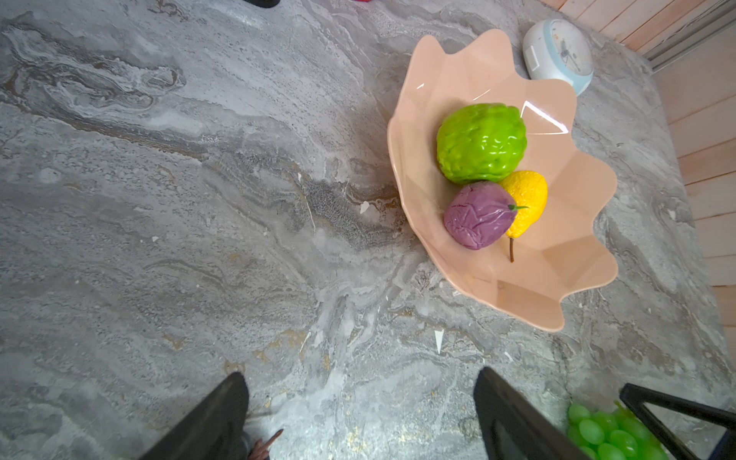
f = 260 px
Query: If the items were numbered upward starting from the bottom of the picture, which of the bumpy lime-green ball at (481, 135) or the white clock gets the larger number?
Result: the white clock
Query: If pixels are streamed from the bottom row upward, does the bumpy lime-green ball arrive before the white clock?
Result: yes
